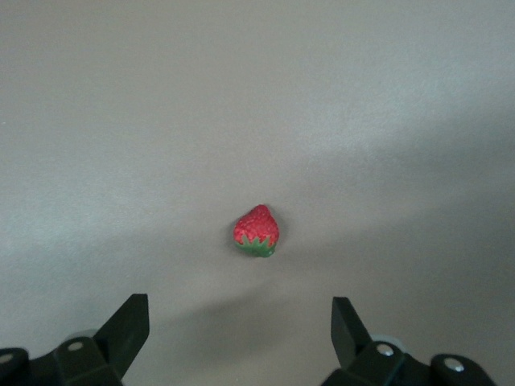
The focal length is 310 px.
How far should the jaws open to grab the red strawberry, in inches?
1.2 in.

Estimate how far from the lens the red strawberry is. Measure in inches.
8.1 in.

